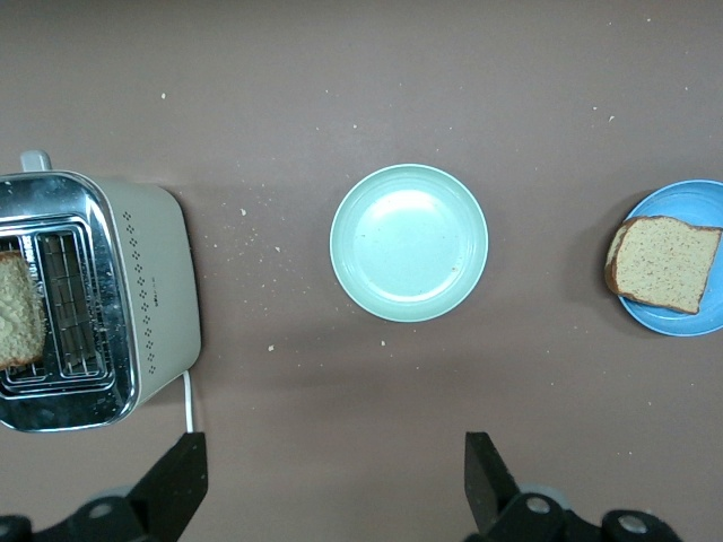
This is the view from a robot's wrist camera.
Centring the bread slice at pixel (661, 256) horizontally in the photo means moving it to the left.
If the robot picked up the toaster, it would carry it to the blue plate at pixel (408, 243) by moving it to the right in the frame.
